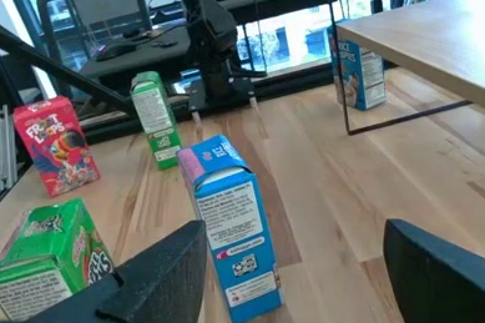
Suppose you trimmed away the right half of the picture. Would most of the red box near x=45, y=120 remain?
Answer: yes
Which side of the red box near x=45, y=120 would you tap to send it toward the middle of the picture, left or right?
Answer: left
